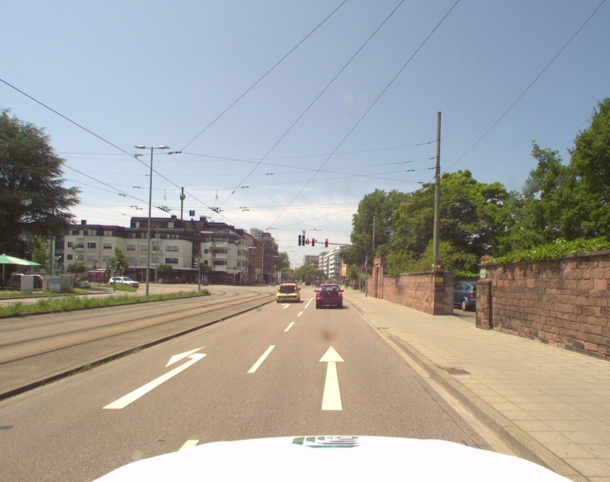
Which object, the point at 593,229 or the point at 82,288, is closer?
the point at 593,229

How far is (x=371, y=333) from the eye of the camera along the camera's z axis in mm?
11793

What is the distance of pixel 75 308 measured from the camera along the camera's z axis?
1828 cm

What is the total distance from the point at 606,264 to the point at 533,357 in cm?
212

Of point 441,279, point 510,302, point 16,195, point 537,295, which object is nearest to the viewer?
point 537,295

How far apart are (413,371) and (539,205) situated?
113 ft

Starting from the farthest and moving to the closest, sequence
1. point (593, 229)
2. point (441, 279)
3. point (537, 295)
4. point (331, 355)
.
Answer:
1. point (593, 229)
2. point (441, 279)
3. point (537, 295)
4. point (331, 355)

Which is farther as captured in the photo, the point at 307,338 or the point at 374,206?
the point at 374,206

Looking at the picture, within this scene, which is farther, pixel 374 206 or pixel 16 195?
pixel 374 206

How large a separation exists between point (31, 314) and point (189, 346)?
9.30 metres

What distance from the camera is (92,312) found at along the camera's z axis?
18.0m

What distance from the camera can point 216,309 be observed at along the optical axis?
70.3ft

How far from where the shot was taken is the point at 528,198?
38.4 m

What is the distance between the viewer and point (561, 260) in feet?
28.3

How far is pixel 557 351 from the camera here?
775 cm

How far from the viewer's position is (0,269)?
3975 cm

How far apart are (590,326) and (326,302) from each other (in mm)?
16536

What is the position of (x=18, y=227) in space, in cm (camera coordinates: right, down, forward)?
(-3143, -129, 4635)

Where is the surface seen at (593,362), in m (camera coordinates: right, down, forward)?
(5.00, 2.07, 6.68)

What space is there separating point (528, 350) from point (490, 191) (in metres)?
41.9

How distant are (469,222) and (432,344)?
3429 cm

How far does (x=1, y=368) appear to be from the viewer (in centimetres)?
691

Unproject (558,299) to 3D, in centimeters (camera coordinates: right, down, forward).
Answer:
(557, 127, 862)
